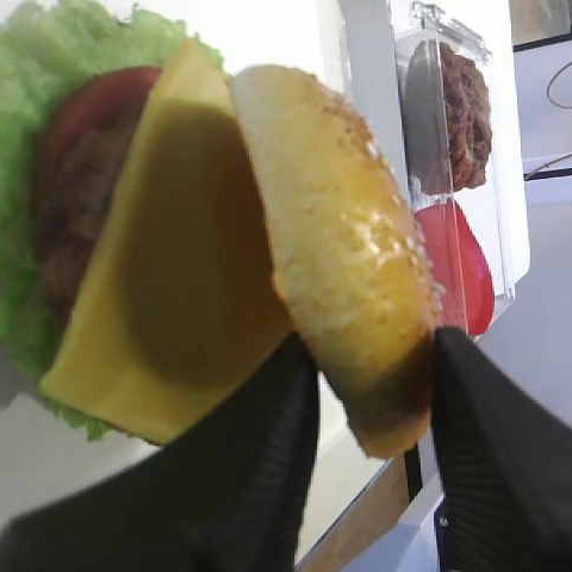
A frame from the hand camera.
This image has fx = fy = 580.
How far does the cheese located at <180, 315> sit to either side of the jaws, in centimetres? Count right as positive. -4.2
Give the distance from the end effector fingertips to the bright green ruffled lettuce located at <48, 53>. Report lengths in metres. 0.104
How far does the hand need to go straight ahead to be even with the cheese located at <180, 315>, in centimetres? 1.0
